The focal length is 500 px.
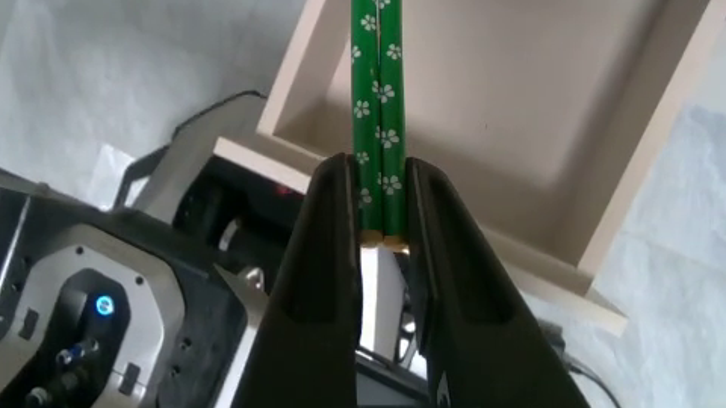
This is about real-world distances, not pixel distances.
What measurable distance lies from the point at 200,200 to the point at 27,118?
61.5 centimetres

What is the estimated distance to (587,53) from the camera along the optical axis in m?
0.552

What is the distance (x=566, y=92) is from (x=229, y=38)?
700 millimetres

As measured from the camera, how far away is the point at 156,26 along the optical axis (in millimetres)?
1025

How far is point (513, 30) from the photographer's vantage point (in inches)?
22.20

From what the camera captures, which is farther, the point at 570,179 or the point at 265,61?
the point at 265,61

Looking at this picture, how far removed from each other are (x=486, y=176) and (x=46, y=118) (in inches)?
41.13

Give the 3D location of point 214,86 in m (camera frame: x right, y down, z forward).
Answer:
(-0.312, -0.246, 1.016)

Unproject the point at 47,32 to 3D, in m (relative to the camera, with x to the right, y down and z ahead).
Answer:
(-0.719, -0.392, 1.079)

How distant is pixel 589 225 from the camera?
473 mm

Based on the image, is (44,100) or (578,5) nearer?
(578,5)

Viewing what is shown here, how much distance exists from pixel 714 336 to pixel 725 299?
72mm

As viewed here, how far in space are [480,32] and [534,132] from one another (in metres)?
0.131

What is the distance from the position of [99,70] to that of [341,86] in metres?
0.747

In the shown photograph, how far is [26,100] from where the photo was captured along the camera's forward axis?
1.121 metres

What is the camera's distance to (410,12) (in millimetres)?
580

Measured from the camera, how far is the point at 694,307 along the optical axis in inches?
36.61

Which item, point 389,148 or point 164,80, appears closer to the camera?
point 389,148

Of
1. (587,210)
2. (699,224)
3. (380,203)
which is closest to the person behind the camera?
(380,203)

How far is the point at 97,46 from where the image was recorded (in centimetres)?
105.9

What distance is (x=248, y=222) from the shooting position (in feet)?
2.856

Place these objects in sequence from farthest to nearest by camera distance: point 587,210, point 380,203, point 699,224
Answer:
point 699,224, point 587,210, point 380,203

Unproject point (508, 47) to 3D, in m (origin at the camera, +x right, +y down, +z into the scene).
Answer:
(0.167, -0.180, 0.567)
